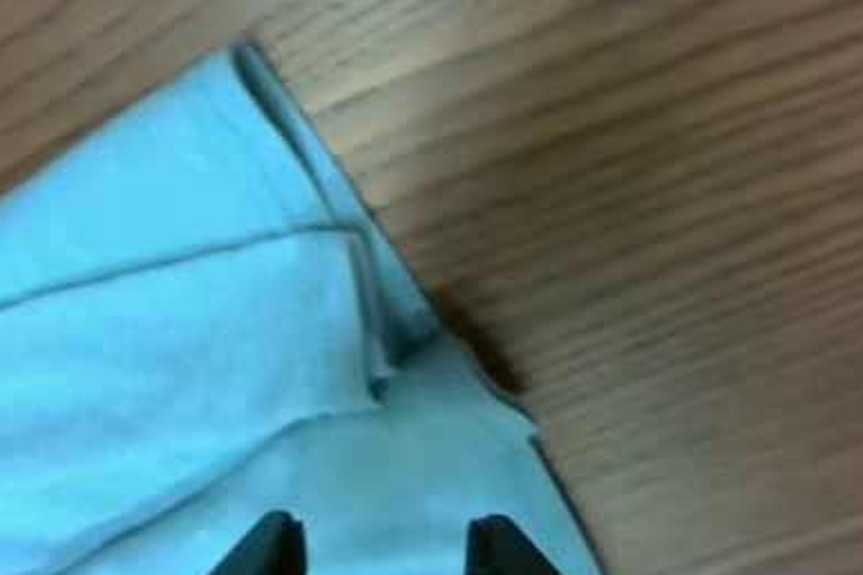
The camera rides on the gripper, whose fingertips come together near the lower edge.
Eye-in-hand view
In gripper-forward terms, how far away is the blue cloth located at (153, 363) from the tips? Report lengths in centimeters.
10.7cm ahead.
Relative to my fingertips, how far to the side is the blue cloth located at (153, 363)? Report lengths in centimeters.
It comes to 6.6cm to the left.
